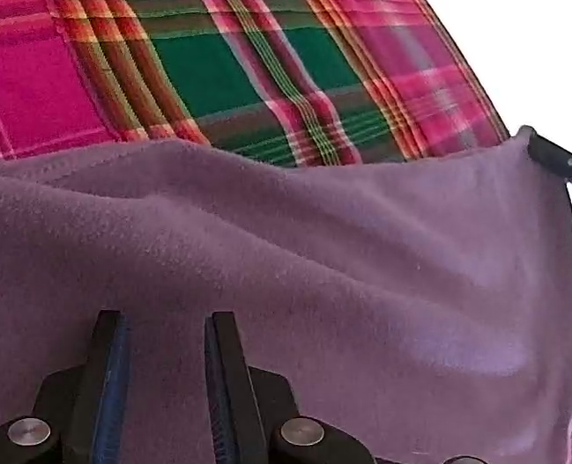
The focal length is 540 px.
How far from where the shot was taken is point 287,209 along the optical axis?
175mm

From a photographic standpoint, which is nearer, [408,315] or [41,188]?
[41,188]

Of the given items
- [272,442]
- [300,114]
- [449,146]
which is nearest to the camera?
[272,442]

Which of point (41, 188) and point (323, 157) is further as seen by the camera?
point (323, 157)

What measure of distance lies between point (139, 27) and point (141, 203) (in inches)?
3.07

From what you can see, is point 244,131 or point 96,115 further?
point 244,131

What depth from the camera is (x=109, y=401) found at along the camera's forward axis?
90 mm

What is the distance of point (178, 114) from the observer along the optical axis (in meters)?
0.171

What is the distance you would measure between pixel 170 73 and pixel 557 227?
293mm

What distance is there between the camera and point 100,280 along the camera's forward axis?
120 millimetres

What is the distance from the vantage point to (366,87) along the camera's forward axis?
0.850 ft

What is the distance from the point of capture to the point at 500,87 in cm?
140.5

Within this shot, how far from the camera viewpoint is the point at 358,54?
0.886 ft

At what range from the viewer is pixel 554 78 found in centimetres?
129.5

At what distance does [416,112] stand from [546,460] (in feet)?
0.657

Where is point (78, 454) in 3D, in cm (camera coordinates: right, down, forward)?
(-3.0, 3.5, 7.3)

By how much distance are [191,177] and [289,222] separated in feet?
0.125

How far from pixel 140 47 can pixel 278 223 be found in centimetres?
7.6

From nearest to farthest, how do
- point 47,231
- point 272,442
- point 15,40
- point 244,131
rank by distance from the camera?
point 272,442, point 47,231, point 15,40, point 244,131

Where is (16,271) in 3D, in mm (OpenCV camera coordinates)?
(-57, 9, 106)

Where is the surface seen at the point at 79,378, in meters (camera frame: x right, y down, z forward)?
(-0.038, 0.028, 0.095)

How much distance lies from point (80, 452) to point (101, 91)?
114 mm

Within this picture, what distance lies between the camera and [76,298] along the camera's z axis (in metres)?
0.116
